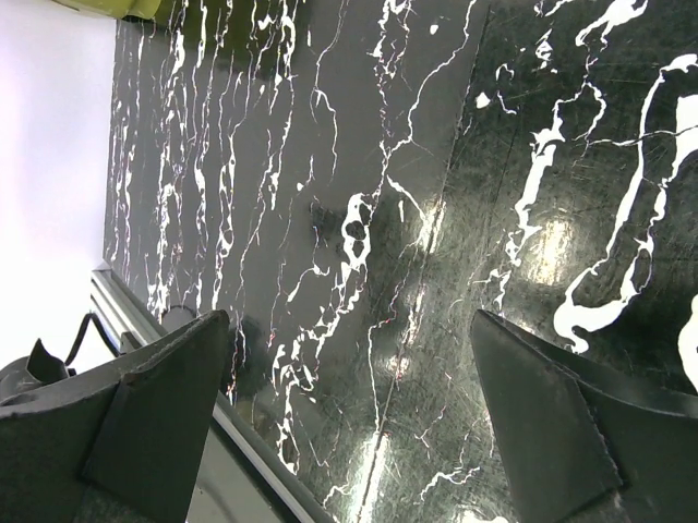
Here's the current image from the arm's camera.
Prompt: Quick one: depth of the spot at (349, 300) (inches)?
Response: 10

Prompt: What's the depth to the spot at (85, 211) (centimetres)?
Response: 65

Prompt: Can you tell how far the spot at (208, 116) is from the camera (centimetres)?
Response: 38

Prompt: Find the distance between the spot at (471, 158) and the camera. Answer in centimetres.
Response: 19

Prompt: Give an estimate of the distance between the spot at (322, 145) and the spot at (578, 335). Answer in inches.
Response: 7

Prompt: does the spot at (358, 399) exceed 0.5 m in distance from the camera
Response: nope

